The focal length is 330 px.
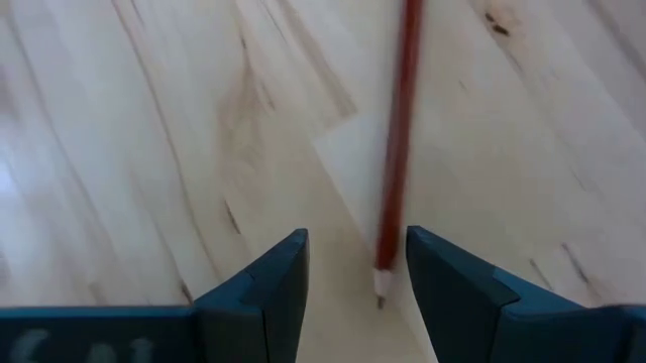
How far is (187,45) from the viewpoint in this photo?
141mm

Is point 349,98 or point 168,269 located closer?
point 349,98

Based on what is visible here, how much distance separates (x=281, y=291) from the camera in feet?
0.224

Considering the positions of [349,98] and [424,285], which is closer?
[424,285]

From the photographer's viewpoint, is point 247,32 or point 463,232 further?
point 247,32

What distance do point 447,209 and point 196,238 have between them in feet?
0.334

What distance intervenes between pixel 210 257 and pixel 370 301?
69 millimetres

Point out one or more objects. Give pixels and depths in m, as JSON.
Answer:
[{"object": "slim reddish-brown pencil", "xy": [396, 171], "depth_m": 0.116}]

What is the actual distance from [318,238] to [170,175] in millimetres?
73

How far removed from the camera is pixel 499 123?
107 mm

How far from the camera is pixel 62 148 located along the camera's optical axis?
16.2cm

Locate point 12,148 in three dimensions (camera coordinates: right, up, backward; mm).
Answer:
(-166, 19, -172)

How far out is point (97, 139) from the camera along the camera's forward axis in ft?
0.510

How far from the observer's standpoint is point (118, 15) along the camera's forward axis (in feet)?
0.498

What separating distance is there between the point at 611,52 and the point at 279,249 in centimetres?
11.5

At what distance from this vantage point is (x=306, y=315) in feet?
0.411

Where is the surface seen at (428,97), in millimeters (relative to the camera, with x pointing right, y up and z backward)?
(36, 30, -113)

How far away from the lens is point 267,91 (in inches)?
5.13
